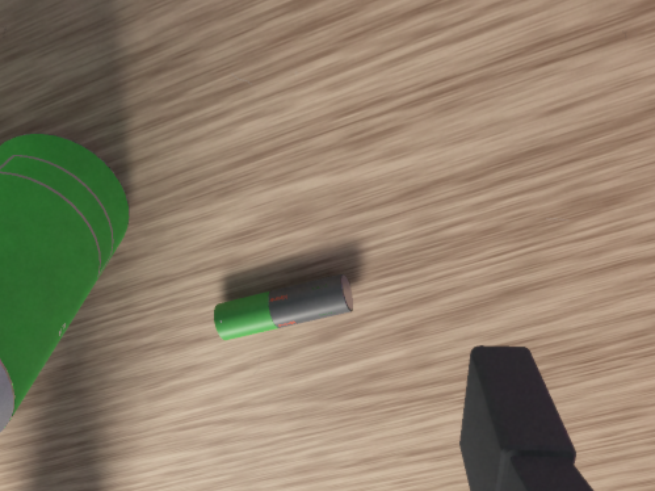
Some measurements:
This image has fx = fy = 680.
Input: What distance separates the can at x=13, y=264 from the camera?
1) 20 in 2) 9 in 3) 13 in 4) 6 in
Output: 2
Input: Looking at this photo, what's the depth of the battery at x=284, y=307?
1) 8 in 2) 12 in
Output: 2
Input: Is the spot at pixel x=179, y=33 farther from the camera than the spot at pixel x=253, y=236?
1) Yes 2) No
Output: 2
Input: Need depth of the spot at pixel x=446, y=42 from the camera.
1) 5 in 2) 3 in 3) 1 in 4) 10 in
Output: 4
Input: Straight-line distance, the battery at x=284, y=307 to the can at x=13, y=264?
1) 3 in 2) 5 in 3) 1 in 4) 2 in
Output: 2
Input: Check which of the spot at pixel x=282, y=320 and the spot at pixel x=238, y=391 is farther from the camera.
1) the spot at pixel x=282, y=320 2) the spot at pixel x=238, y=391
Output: 2
